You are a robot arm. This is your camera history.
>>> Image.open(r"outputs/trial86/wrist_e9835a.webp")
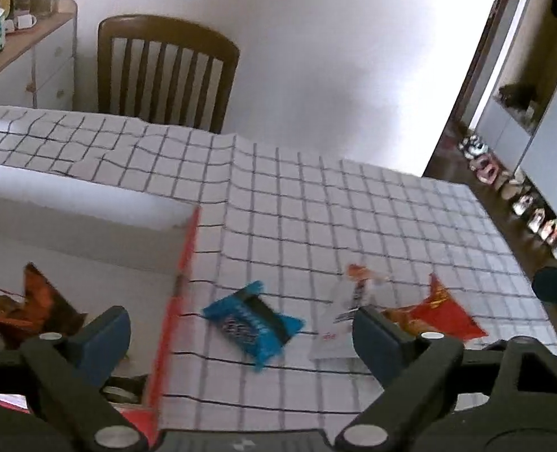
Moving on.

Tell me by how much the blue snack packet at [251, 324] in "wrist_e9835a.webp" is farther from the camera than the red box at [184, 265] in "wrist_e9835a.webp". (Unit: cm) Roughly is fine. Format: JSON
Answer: {"estimate_cm": 6}
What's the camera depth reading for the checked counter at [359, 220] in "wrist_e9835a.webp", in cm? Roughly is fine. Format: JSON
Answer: {"estimate_cm": 62}
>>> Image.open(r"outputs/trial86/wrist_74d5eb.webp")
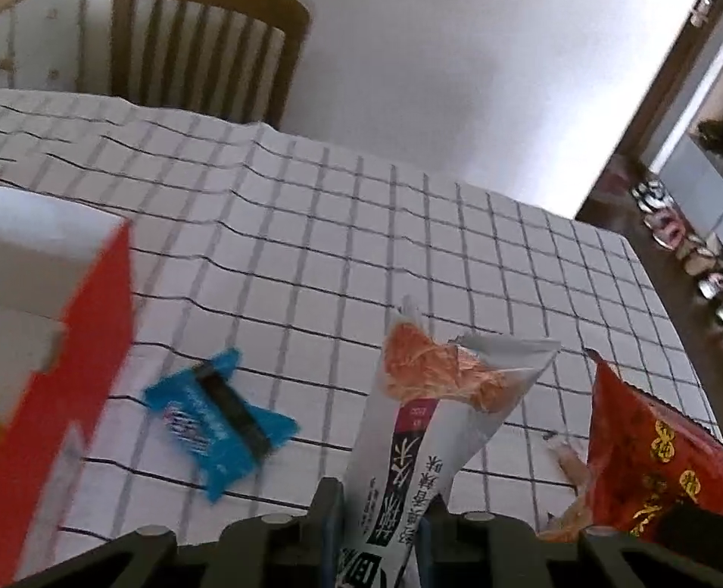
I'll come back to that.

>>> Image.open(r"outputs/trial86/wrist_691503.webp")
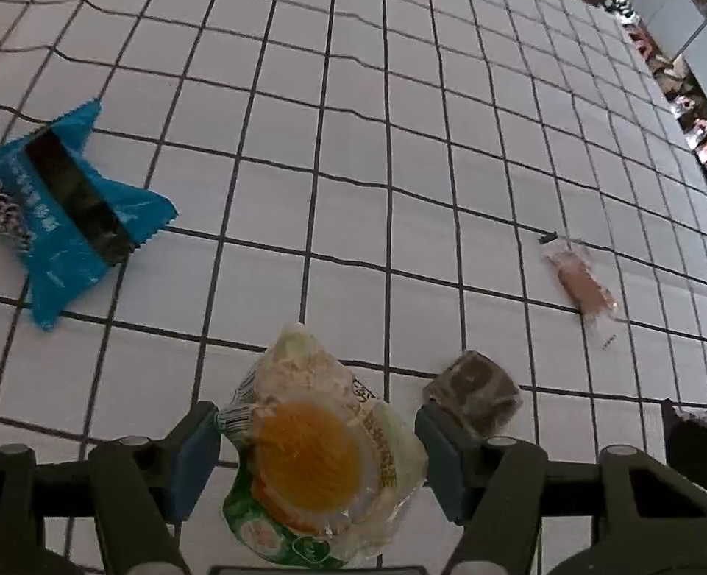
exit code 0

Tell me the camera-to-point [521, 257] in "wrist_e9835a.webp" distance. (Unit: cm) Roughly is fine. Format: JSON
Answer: {"estimate_cm": 205}
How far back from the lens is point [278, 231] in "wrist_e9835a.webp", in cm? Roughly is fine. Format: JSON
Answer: {"estimate_cm": 56}
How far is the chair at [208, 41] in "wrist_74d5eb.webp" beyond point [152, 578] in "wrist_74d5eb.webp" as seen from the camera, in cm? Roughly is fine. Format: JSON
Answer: {"estimate_cm": 102}
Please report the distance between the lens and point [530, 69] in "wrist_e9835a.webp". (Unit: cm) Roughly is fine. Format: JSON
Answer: {"estimate_cm": 266}
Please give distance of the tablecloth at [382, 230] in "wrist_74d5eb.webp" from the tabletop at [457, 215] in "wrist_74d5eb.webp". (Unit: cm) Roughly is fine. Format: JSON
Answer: {"estimate_cm": 10}
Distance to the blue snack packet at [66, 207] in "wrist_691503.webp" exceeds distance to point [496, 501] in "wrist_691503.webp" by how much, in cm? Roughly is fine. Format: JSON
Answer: {"estimate_cm": 10}
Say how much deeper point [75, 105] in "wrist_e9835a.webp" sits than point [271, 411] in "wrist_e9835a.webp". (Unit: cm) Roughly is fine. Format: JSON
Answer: {"estimate_cm": 91}
